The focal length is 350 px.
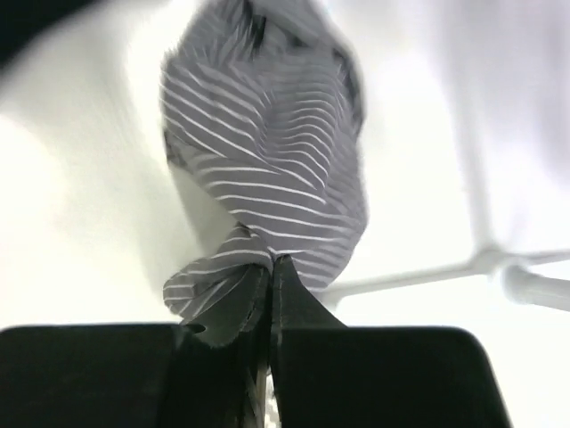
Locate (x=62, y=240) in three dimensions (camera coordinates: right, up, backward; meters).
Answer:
(-0.134, -0.014, -0.208)

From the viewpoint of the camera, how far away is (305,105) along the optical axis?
206 mm

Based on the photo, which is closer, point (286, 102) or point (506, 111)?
point (286, 102)

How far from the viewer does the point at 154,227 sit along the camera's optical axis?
22.4cm

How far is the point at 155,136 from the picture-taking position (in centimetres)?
22.0

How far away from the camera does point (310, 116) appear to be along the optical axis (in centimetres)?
20.1

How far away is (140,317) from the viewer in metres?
0.23

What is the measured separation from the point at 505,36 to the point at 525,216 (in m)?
0.16

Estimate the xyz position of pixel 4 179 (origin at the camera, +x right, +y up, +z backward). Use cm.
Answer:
(-16.0, 2.1, -19.6)

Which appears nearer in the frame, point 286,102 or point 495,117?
point 286,102

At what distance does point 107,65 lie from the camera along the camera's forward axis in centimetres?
20.8

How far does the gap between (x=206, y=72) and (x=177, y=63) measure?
0.02 meters

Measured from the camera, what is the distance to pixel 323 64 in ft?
0.75

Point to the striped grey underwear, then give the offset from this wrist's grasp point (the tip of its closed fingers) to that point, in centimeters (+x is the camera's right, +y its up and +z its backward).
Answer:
(268,160), offset (-0.4, 4.7, -3.0)

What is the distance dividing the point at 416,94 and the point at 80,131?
24.0 cm

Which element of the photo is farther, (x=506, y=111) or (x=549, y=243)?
(x=549, y=243)

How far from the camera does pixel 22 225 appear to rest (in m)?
0.20

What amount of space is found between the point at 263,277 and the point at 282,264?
0.052 ft
